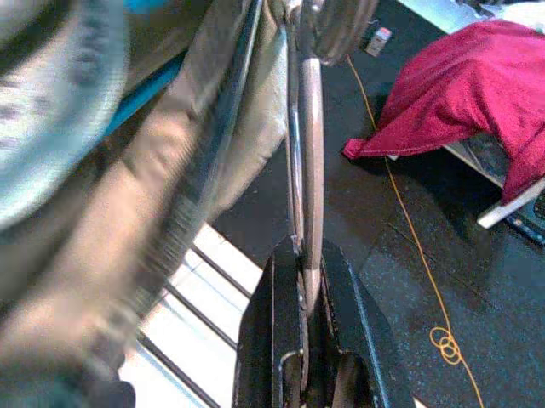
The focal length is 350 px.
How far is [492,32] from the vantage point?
131.0 centimetres

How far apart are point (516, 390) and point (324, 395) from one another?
1268mm

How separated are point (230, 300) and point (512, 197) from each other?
2.972 feet

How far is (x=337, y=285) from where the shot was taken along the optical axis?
7.6cm

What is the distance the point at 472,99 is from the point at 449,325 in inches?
27.07

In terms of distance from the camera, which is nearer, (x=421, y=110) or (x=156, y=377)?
(x=156, y=377)

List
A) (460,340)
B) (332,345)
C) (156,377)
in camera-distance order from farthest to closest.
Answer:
1. (460,340)
2. (156,377)
3. (332,345)

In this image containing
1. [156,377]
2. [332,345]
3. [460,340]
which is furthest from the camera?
[460,340]

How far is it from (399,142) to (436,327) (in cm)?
61.3

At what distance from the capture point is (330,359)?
0.221 ft

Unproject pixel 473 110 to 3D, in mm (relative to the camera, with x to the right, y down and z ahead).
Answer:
(600, -271, 1020)

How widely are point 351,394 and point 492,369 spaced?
1.230 metres

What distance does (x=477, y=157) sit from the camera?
4.098 feet

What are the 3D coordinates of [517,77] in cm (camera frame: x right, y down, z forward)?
(76.8, -38.6, 107.0)

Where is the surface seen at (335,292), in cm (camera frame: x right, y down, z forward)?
(1.4, 2.0, 7.4)

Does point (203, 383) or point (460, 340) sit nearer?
point (203, 383)

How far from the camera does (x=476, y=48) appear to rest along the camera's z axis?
1181 mm

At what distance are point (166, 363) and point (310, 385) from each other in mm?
807

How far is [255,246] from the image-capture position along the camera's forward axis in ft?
3.309

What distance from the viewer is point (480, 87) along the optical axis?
3.361ft

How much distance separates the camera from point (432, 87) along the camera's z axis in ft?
3.665

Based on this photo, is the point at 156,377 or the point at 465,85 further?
the point at 465,85

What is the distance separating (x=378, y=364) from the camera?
0.204 ft
